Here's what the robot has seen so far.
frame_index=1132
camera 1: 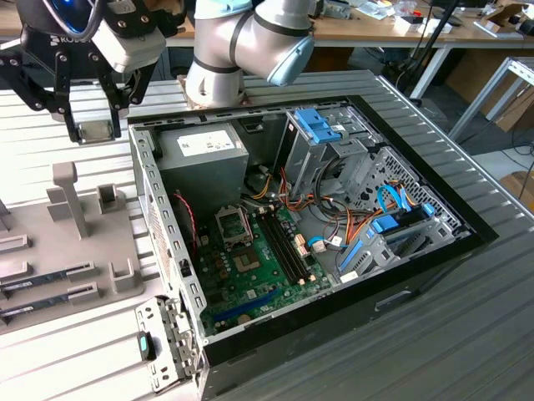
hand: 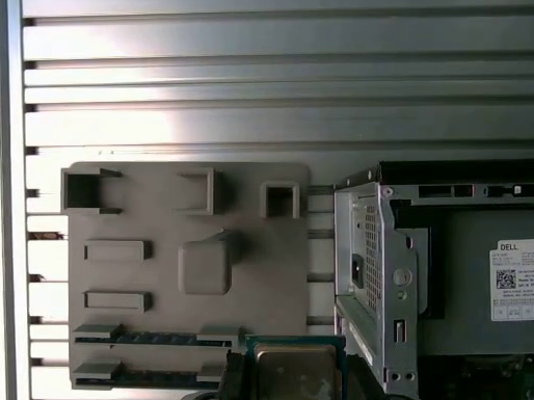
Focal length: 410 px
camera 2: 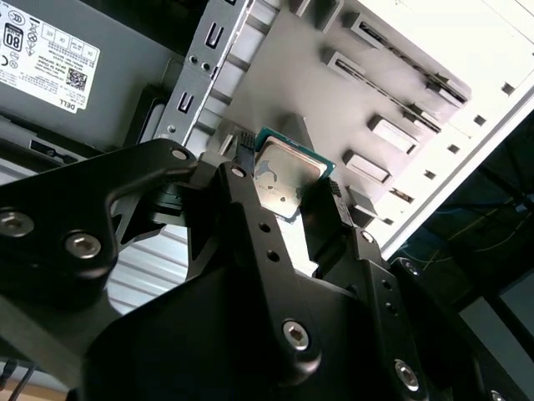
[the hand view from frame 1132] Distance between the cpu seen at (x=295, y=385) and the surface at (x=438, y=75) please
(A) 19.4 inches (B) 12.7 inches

(B)

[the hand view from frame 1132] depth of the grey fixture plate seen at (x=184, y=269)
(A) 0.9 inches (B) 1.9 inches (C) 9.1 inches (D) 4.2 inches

(C)

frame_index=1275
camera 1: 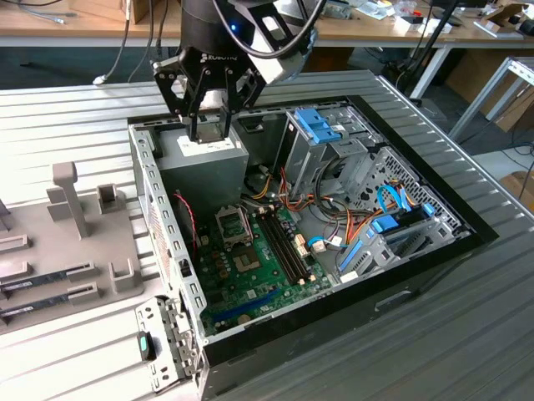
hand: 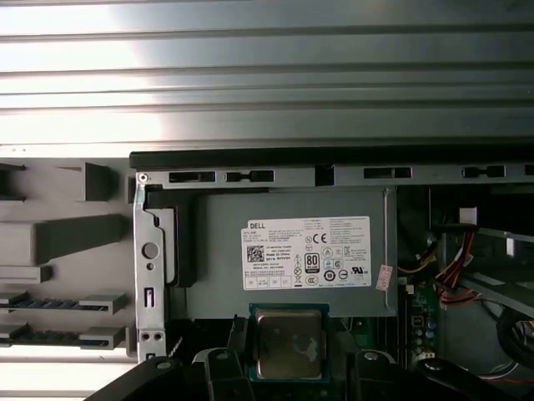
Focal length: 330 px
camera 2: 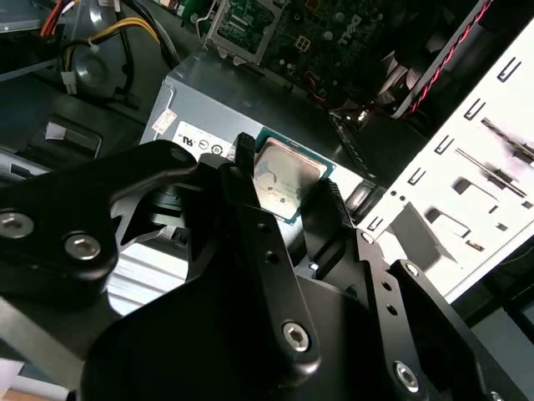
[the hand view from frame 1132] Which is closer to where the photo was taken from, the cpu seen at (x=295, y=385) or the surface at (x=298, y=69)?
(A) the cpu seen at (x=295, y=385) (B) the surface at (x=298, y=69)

(A)

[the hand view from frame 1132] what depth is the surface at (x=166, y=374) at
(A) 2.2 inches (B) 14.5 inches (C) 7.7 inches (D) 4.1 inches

(B)

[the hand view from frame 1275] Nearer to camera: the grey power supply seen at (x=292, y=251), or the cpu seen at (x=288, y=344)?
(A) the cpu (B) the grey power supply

(A)

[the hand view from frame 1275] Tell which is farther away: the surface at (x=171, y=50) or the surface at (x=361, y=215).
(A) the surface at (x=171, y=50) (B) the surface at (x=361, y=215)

(A)

